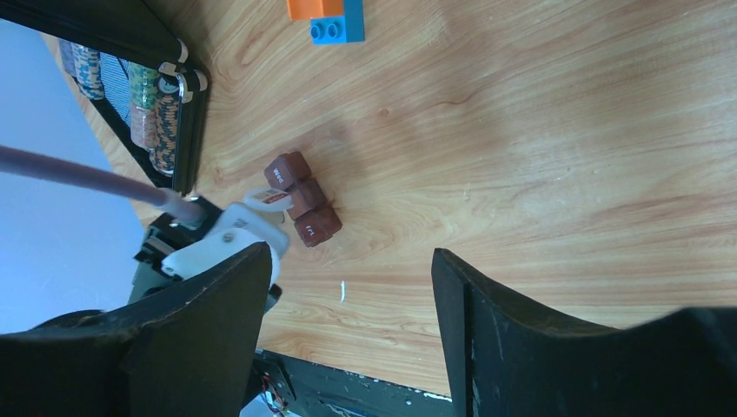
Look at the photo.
The image puts the surface at (529,282) at a depth of 24.7 cm.
The image puts the surface at (586,89) at a depth of 18.5 cm.
The image puts the surface at (378,78) at a depth of 26.0 cm.
The image puts the surface at (470,276) at a depth of 10.4 cm.
The image puts the surface at (321,293) at a depth of 41.8 cm.
The image puts the surface at (455,125) at a depth of 23.7 cm.
